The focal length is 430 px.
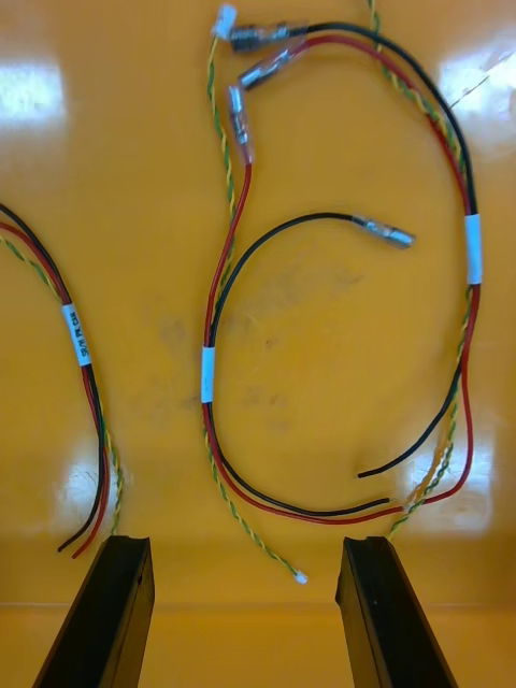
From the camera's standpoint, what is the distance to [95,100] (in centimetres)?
13.3

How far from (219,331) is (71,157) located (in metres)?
0.077

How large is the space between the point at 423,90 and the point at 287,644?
0.226 metres

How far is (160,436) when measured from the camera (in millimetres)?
173

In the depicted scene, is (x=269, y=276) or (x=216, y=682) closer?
(x=269, y=276)

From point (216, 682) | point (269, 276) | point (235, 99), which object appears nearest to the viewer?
point (235, 99)

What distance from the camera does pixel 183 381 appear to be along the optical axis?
0.165 meters

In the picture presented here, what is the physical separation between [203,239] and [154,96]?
0.153ft

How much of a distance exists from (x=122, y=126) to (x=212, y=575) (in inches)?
7.48

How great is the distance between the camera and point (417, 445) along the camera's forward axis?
166 millimetres

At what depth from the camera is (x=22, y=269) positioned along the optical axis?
150 millimetres

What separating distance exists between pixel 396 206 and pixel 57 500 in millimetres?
180

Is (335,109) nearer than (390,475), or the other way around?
(335,109)

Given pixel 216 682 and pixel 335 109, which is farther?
pixel 216 682

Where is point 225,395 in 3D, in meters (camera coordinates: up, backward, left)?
(-0.020, -0.167, 0.009)

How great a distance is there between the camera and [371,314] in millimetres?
156

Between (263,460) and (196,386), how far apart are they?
0.043 m

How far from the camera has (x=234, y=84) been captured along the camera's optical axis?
0.128m

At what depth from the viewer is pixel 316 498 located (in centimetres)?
18.2

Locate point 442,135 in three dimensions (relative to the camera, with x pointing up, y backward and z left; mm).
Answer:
(67, -135, -62)

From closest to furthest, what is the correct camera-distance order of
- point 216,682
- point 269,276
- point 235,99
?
point 235,99 < point 269,276 < point 216,682

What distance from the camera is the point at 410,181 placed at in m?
0.141

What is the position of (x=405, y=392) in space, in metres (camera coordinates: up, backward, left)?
(-0.019, -0.166, -0.062)
